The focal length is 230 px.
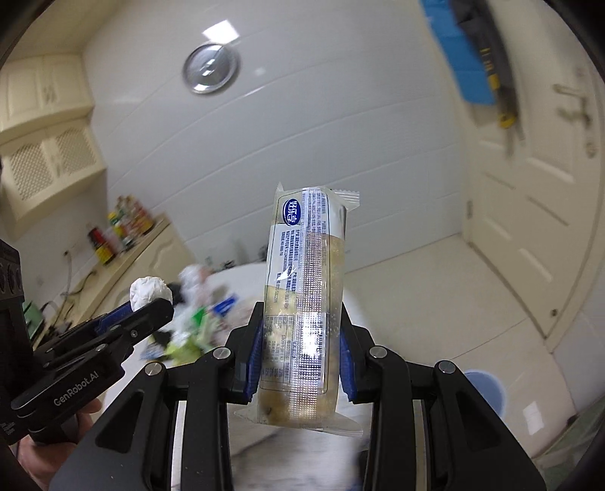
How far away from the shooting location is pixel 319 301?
0.102m

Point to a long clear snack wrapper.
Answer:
[306,286]

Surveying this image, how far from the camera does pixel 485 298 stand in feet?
2.781

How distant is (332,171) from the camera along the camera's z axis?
1.105 m

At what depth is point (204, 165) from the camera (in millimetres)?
1082

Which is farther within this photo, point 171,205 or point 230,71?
point 171,205

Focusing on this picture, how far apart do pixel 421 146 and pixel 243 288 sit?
111.2 cm

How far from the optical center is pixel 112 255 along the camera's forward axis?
1.089 m

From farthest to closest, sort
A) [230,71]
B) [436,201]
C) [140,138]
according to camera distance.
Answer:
[436,201] > [140,138] > [230,71]

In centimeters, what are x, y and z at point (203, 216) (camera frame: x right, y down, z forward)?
(-52.5, -18.1, 123.3)

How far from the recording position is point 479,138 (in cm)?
72.0

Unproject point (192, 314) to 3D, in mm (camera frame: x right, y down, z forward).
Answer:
(-172, 110, 347)

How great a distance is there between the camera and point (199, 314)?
0.349 meters

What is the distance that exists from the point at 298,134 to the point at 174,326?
975 millimetres

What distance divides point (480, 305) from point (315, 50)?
1.433m

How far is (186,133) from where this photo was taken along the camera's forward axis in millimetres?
988

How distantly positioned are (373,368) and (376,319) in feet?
3.621

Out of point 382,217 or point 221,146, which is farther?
point 382,217
